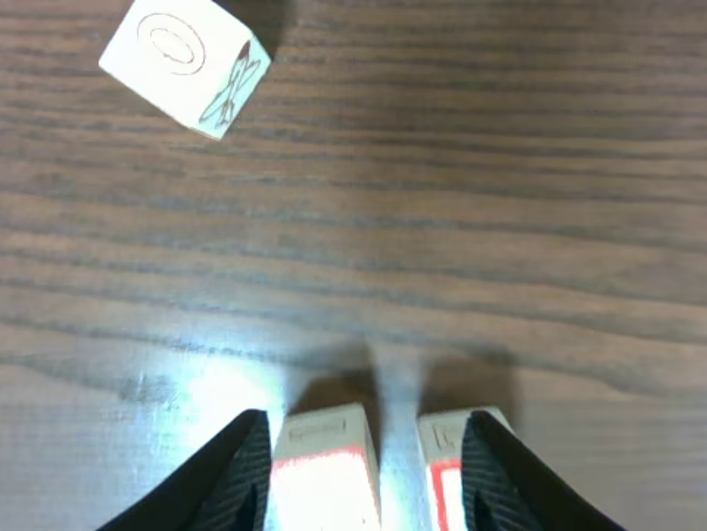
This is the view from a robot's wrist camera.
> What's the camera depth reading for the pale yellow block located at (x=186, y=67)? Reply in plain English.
It's 12.6 cm away.
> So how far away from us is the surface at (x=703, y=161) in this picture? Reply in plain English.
About 15.5 cm from the camera.
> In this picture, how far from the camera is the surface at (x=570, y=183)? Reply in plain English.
I'd say 15.7 cm.
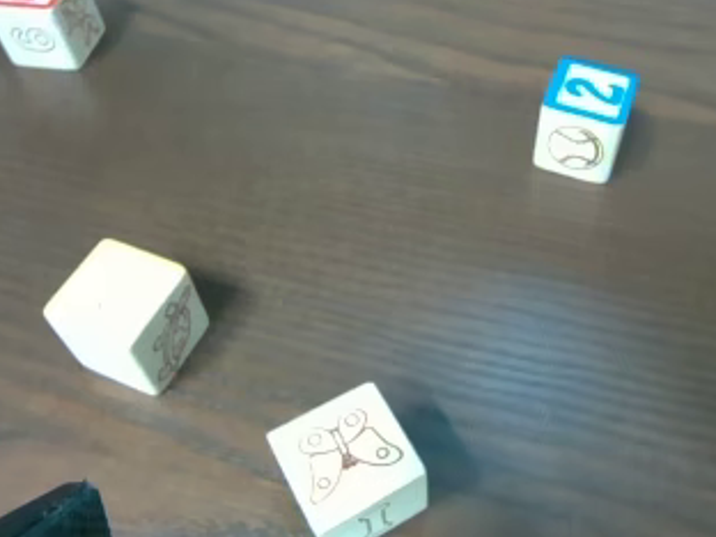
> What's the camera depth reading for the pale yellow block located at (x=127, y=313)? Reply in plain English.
It's 21.3 cm away.
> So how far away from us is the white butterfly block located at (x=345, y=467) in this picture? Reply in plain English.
About 18.4 cm from the camera.
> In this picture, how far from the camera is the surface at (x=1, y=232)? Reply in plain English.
I'd say 27.6 cm.
